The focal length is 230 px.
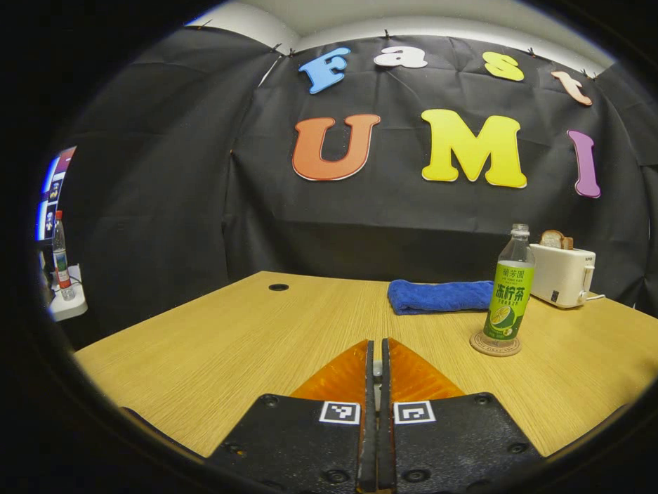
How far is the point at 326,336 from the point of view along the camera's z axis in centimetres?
32.5

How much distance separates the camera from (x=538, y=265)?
1.236 feet

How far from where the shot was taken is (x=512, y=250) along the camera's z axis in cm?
22.1

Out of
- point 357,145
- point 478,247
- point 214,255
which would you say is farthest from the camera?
point 214,255

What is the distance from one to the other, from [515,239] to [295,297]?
1.489 ft

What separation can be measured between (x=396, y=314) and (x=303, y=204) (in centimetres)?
48.4

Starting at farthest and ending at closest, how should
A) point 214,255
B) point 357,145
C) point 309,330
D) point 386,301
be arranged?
point 214,255 → point 357,145 → point 386,301 → point 309,330

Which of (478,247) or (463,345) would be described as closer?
(463,345)

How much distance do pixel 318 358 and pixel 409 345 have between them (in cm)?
13.1

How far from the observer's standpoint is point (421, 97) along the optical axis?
565 mm

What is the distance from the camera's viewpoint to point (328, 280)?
656 millimetres

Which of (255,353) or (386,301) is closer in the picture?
(255,353)

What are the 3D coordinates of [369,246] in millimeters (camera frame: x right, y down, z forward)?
(117, -2, 640)

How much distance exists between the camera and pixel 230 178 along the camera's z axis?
784 mm

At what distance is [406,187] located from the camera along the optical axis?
0.597m

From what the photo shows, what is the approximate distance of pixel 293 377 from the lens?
0.217m

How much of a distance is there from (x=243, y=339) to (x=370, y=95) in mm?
893

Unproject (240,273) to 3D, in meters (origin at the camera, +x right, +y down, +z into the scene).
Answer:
(-0.349, 0.110, 0.823)

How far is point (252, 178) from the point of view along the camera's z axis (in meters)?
0.767

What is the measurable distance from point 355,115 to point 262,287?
693 mm

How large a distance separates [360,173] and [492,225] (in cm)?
43.2

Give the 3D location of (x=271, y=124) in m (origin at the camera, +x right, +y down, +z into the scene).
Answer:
(-0.257, -0.542, 0.747)

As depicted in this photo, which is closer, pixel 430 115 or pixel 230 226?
pixel 430 115
